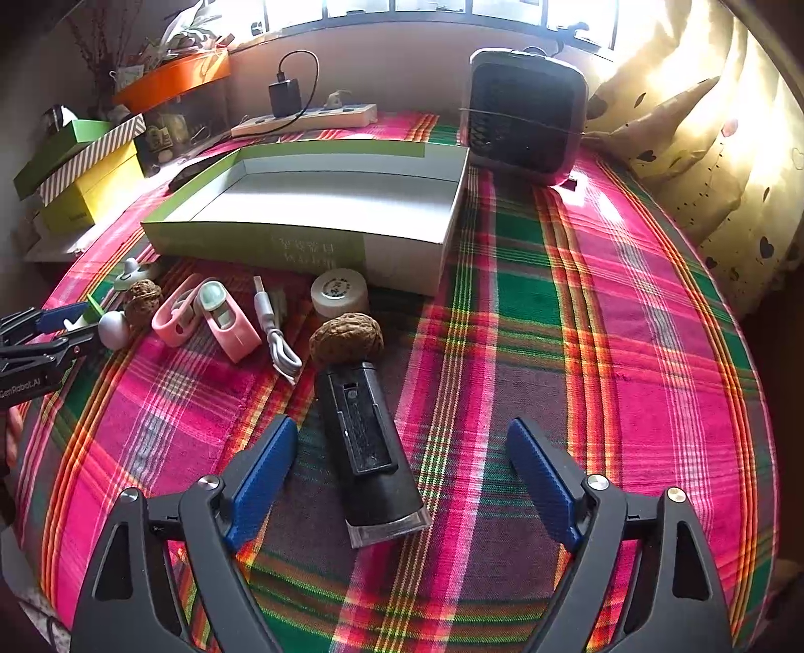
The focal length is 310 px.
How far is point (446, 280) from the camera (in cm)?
17.1
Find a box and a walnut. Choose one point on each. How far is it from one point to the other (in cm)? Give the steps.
Box: pixel (372, 207), depth ≈ 21.8 cm
Walnut: pixel (353, 336), depth ≈ 11.5 cm
Offset in the image plane ≈ 9.7 cm
Depth offset = 21.8 − 11.5 = 10.3 cm
Straight-line distance = √(offset in the image plane² + depth offset²) = √(9.7² + 10.3²) = 14.1 cm
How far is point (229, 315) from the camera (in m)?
0.14
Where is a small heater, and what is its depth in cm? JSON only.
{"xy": [523, 121], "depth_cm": 20.9}
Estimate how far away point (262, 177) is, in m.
0.27
